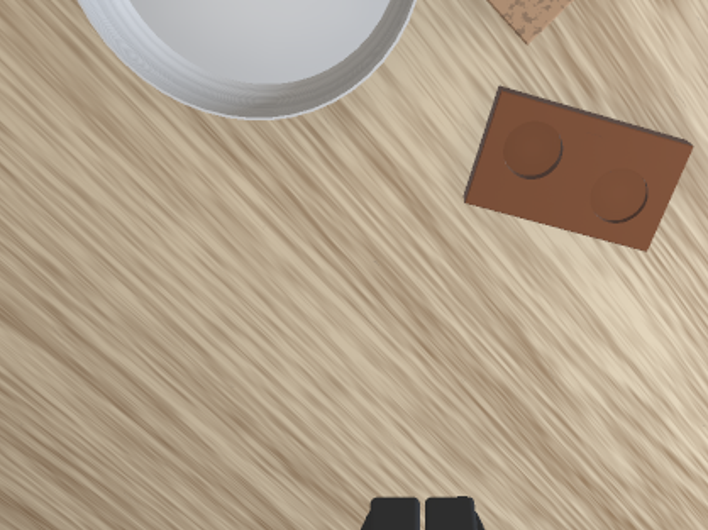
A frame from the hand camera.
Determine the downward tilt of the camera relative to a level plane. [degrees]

65

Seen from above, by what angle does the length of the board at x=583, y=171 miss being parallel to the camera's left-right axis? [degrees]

14

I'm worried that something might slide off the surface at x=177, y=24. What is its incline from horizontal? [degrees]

0

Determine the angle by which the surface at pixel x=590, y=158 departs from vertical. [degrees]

90

